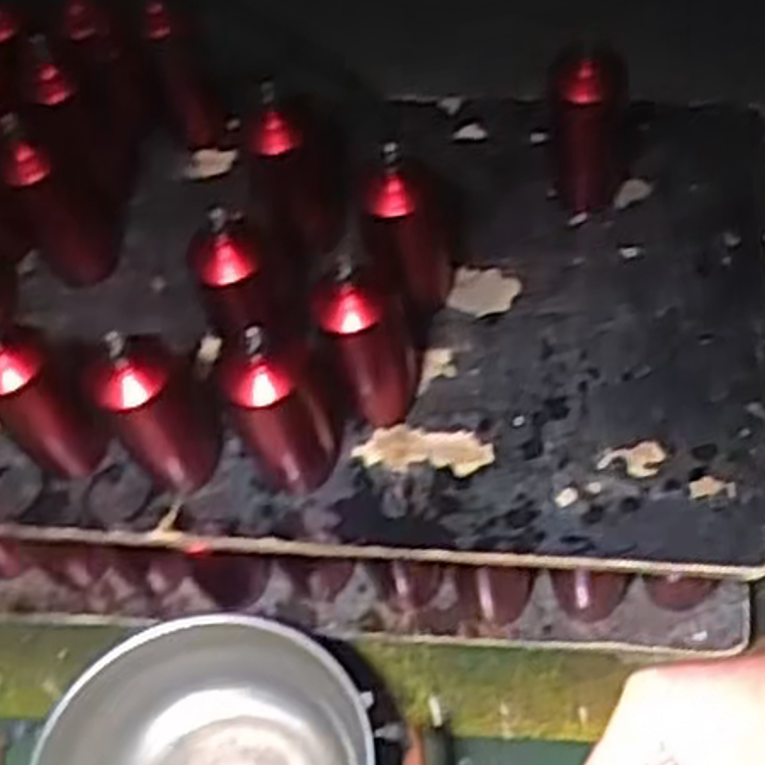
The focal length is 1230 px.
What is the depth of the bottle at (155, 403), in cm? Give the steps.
Opposite edges: (107, 333), (206, 483)
Actual span ~ 17.5 cm
Apparent span = sqrt((206 - 107)**2 + (483 - 333)**2) = 180 px
Depth = focal length * actual span / apparent span = 1230 * 17.5 / 180 = 119.6 cm
